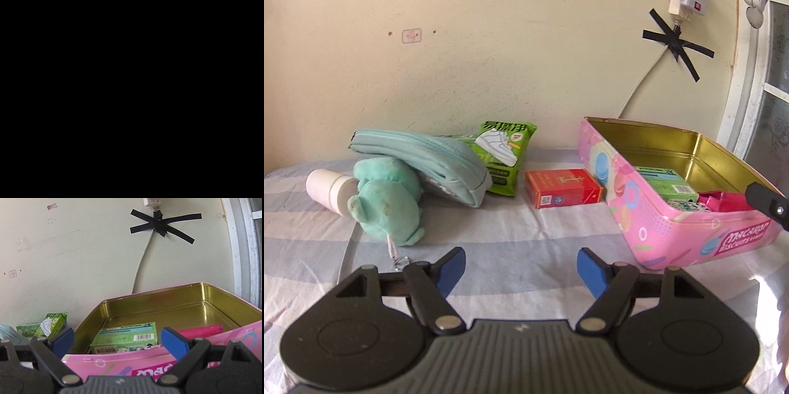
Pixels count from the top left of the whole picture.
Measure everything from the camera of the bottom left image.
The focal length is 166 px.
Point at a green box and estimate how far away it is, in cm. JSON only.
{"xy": [127, 337], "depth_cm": 30.0}
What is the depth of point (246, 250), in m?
0.418
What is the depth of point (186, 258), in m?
0.476
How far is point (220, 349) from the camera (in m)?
0.074
